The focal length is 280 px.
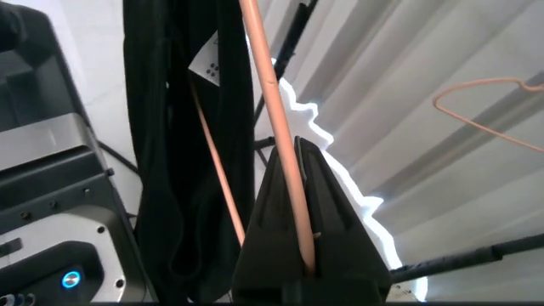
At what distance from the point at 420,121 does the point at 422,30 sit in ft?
1.079

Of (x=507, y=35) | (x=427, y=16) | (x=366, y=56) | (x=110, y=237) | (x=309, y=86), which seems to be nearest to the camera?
(x=110, y=237)

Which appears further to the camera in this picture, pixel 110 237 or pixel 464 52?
pixel 464 52

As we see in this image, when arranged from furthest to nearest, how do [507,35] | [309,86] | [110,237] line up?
[309,86] > [507,35] > [110,237]

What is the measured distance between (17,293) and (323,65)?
133.3 centimetres

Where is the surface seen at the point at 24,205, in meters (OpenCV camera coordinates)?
(-0.267, 0.058, 0.296)

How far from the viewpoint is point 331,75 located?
138.9cm

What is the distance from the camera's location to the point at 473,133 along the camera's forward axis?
914mm

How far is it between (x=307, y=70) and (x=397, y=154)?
628 millimetres

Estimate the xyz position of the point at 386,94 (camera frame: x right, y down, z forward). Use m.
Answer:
(0.491, -0.243, 1.150)

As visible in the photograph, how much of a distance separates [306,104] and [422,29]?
710 mm

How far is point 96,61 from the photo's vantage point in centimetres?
130.6

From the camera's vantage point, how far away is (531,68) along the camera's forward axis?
0.755 meters

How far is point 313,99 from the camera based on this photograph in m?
1.543

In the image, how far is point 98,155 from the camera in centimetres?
32.9

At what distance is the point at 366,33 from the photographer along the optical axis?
1.170m

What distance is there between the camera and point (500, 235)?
0.915m

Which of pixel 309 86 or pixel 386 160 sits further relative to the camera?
pixel 309 86

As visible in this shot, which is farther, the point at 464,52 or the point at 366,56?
the point at 366,56

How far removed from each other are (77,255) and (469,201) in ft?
3.778

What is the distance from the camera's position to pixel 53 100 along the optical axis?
1.111 feet

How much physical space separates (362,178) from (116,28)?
150.6 centimetres

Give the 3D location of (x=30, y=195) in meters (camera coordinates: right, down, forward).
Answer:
(-0.263, 0.047, 0.299)
